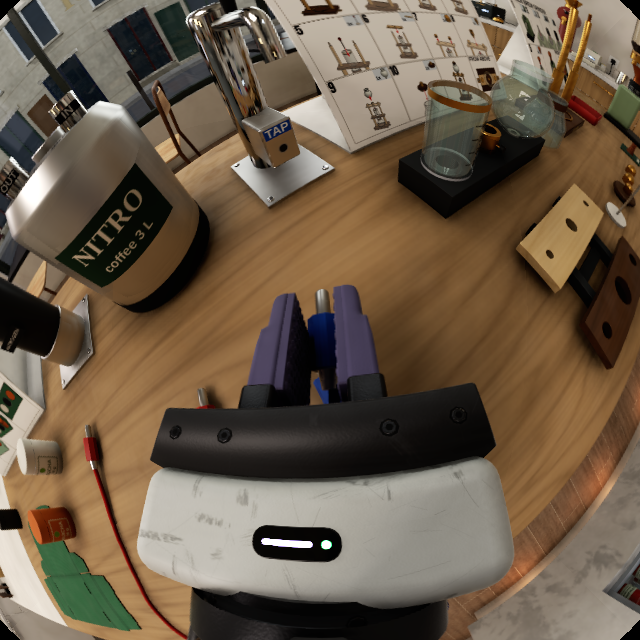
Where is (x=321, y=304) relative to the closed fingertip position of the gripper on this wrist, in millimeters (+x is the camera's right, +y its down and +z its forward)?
(0, -8, 9)

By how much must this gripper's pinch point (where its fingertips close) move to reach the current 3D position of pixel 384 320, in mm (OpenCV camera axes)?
(50, 1, 75)

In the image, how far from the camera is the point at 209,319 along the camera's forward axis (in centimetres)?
23.4

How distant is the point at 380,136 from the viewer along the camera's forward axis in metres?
0.28

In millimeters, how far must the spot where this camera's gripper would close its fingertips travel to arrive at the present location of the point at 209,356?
139

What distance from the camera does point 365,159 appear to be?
0.27 m

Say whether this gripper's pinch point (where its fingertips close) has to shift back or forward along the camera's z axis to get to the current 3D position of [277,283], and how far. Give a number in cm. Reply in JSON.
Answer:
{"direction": "forward", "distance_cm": 10.2}

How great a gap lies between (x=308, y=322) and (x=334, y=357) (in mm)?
25

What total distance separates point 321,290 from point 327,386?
0.169ft

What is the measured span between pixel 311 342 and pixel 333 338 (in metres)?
0.01

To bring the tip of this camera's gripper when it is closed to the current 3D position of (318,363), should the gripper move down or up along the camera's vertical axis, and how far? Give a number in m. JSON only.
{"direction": "down", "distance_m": 0.021}

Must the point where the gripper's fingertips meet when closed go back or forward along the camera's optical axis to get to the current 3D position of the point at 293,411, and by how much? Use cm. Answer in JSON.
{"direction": "back", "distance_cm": 6.5}

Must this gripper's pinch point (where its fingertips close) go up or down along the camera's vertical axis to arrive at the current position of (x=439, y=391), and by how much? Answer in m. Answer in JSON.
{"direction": "down", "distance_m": 0.019}

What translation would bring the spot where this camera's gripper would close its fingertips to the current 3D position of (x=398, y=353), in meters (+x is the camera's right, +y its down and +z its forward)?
(0.059, 0.026, 0.064)

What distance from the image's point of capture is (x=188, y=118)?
1454 millimetres

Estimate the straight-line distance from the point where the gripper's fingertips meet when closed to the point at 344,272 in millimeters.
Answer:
105

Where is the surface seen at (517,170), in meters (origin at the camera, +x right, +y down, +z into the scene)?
(0.258, -0.195, 0.237)

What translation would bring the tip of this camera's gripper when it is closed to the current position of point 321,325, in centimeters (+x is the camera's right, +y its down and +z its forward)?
(0.0, 0.3, 0.0)

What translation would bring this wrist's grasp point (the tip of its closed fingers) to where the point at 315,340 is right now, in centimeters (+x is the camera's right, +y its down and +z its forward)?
(-0.3, 1.0, -0.1)

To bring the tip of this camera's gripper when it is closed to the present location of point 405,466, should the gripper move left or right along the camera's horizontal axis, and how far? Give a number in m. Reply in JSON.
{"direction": "right", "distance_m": 0.018}
